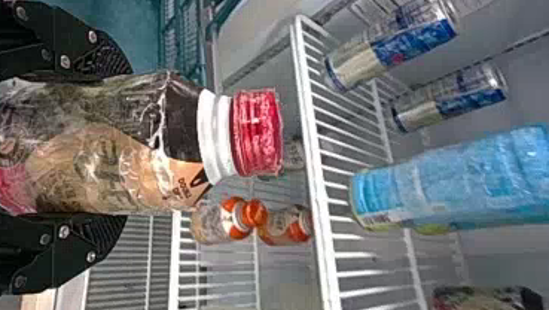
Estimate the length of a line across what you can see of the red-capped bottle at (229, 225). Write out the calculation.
Physical size ≈ 5.8 cm
Edge pixels: (227, 201), (231, 241)
Size in the image = √((231 − 227)² + (241 − 201)²) = 40 px
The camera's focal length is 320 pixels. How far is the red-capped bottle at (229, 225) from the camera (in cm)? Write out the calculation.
Distance = focal length × physical size / size in the image = 320 × 5.8 / 40 = 46.4 cm
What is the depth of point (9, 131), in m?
0.144
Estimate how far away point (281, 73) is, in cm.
50.7
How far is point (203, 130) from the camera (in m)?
0.135
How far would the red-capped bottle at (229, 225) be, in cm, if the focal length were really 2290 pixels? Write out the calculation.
Distance = focal length × physical size / size in the image = 2290 × 5.8 / 40 = 332.1 cm
